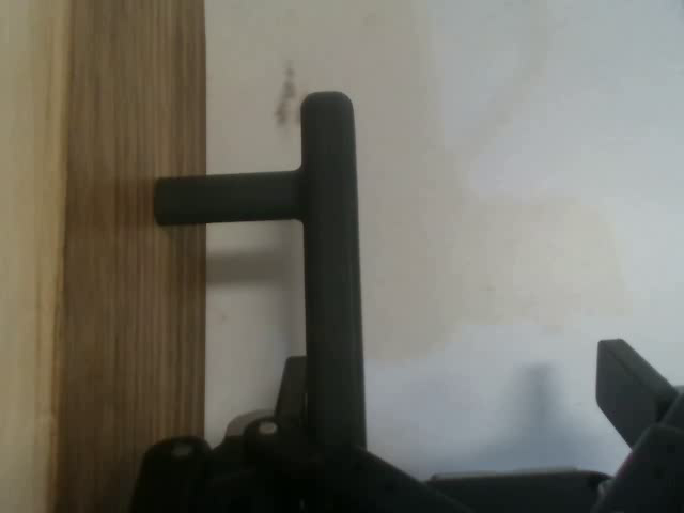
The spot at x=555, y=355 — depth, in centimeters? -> 23.4 centimeters.
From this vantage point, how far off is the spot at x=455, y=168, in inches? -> 9.7 inches.
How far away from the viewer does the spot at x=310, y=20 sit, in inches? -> 10.3 inches.
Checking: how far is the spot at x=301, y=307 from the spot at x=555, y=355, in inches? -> 3.7 inches.
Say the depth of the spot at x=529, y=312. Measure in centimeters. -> 23.7 centimeters.
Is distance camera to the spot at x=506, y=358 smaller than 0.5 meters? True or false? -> True.
